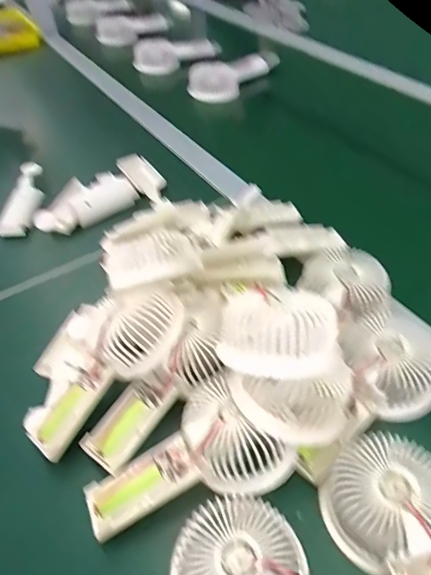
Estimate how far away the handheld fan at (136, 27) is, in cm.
111.3
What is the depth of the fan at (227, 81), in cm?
84.8
